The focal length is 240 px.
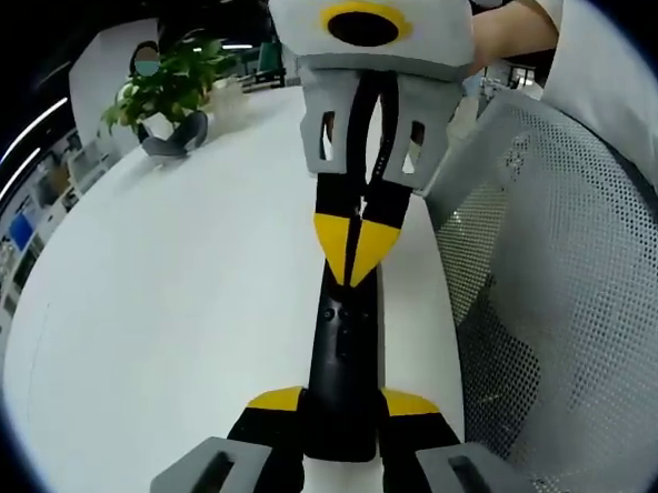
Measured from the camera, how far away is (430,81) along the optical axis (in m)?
0.087

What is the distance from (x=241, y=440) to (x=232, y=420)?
70 mm

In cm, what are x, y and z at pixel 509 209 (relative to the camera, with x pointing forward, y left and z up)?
(15.7, -15.3, 3.7)

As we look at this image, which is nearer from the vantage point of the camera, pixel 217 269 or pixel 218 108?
pixel 217 269

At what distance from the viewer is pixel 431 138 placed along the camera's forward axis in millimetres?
104

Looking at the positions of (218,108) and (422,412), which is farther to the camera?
(218,108)

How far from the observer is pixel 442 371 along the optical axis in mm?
121

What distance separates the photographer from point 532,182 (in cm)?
12.9

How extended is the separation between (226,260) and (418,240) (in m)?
0.177

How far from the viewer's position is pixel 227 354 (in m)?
0.139

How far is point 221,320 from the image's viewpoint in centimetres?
15.9

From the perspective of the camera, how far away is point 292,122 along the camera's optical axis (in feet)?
1.640

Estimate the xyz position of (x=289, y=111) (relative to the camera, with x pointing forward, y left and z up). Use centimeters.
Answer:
(59.8, 11.9, 39.6)

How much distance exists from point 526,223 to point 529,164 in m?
0.051

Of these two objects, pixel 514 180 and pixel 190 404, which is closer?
pixel 190 404

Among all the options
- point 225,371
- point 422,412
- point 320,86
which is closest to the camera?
point 422,412

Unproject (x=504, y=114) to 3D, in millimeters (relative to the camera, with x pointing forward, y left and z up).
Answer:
(149, -160, 132)

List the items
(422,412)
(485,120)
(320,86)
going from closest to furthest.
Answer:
(422,412)
(320,86)
(485,120)

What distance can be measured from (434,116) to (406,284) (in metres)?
0.122

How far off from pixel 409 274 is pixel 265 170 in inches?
9.85

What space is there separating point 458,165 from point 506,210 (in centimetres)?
7.3

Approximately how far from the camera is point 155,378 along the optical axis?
0.122 meters

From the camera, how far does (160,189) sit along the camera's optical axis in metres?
0.334
